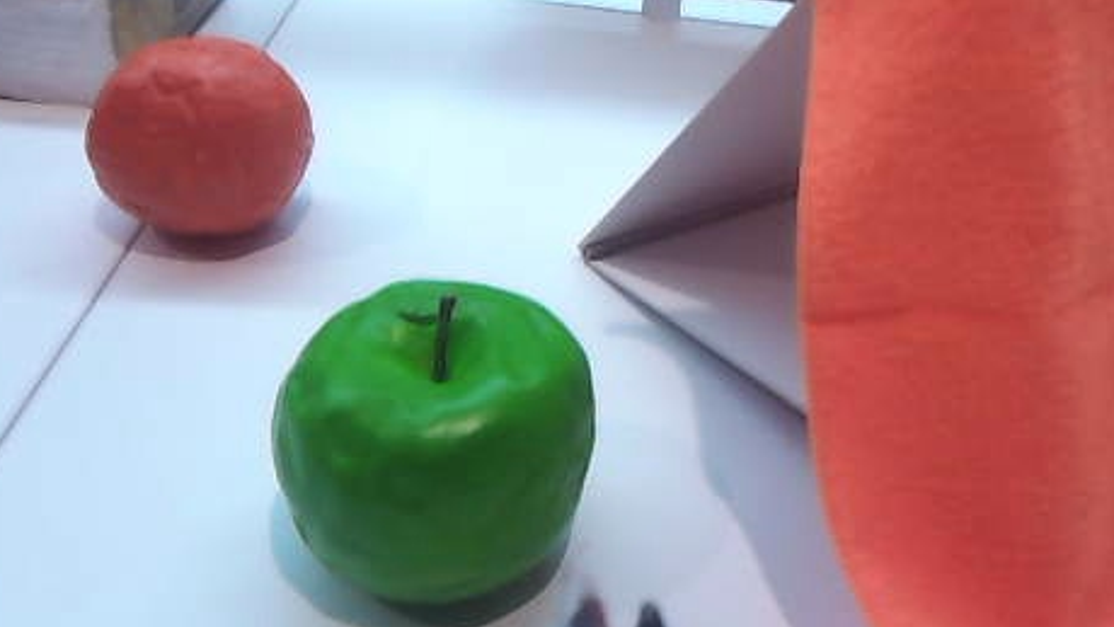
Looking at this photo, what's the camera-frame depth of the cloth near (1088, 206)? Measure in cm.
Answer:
Approximately 26.8 cm
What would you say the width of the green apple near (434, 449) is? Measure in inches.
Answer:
Approximately 3.1 in
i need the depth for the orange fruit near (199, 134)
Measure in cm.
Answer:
Approximately 37.1 cm
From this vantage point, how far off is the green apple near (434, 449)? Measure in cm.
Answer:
Approximately 25.4 cm
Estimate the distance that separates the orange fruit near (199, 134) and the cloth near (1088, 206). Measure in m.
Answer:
Approximately 0.285 m
